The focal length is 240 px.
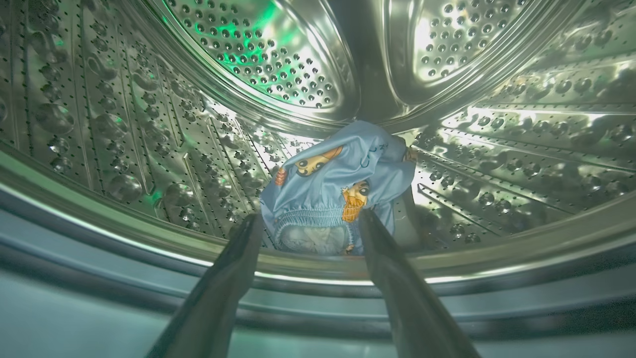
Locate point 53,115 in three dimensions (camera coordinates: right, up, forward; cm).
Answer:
(-18.9, 4.1, 16.5)

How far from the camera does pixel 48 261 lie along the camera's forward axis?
0.111 m

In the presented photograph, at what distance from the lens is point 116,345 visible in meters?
0.109

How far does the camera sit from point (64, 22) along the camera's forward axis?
18.7 centimetres

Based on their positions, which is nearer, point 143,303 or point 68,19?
point 143,303

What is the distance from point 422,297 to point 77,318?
0.492ft

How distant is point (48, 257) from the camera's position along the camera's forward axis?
11.2 cm

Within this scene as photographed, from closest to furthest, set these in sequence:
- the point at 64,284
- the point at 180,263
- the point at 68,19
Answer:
1. the point at 64,284
2. the point at 180,263
3. the point at 68,19

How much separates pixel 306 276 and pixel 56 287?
127 millimetres

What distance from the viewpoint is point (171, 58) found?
0.864ft

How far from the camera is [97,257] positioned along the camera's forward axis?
0.128m

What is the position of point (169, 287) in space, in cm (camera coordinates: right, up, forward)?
(-8.4, -6.6, 13.7)

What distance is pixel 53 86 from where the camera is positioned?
17.2 centimetres

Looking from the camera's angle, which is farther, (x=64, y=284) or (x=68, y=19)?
(x=68, y=19)

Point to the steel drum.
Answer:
(149, 124)

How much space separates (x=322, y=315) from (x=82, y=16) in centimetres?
30.9

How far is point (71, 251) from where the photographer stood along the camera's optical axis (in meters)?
0.121

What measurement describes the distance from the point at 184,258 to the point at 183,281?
13 millimetres
